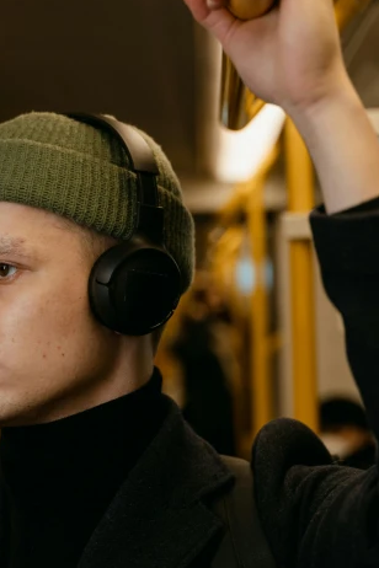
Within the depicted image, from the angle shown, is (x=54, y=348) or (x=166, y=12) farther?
(x=166, y=12)

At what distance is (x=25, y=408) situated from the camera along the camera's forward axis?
1269mm

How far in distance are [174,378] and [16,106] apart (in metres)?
4.71

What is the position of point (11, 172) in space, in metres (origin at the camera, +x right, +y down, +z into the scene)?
(-0.26, -0.16, 1.29)

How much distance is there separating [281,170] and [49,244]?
6.75m

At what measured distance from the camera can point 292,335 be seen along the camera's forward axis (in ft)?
7.52

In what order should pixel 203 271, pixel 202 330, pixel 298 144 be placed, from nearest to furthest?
pixel 298 144 < pixel 202 330 < pixel 203 271

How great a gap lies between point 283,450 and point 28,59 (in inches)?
126

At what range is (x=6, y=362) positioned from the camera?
126 centimetres

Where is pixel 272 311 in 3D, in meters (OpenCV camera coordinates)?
(0.89, 0.30, 9.76)

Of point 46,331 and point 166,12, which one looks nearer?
point 46,331

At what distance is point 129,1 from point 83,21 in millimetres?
317

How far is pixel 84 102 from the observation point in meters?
5.00

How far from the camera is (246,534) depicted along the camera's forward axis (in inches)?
48.5

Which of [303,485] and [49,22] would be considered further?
[49,22]

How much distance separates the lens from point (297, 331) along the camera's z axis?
2241 millimetres

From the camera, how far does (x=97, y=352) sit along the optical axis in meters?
1.34

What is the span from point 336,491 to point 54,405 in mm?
432

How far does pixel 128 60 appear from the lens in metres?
4.12

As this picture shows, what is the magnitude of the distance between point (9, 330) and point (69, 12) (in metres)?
2.44

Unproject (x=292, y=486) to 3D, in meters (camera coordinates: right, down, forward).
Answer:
(0.14, 0.27, 1.24)

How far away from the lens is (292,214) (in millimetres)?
2148

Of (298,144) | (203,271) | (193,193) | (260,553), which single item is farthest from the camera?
(203,271)
